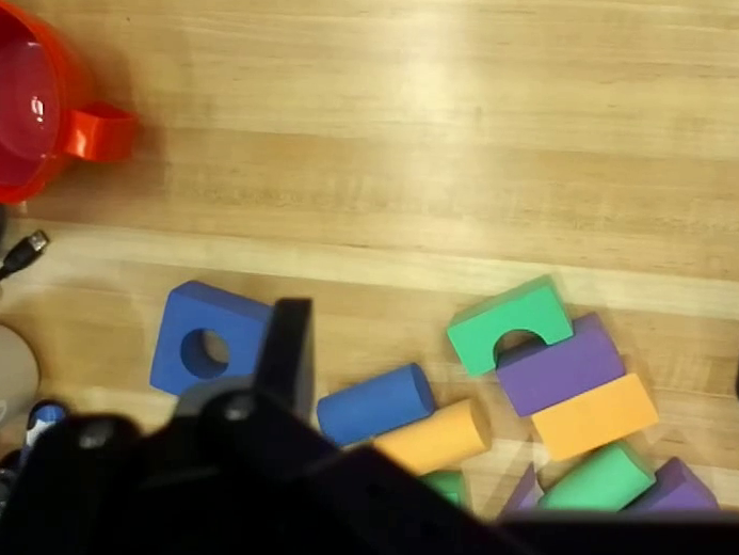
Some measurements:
What's the depth to point (319, 271), in cm? Reply in plain English.
=> I'd estimate 57.8 cm.
How far is it from the green arch block seen at (510, 322) over to the yellow-orange cylinder block seen at (439, 439), in cm? Reply in plain English.
=> 9.4 cm
What's the camera's distance to point (590, 432), in cm? Reply in plain English.
=> 51.7 cm or so.
What's the length of the vector from point (594, 205) to point (644, 190), in cm? Reply in plain English.
=> The distance is about 3.4 cm.
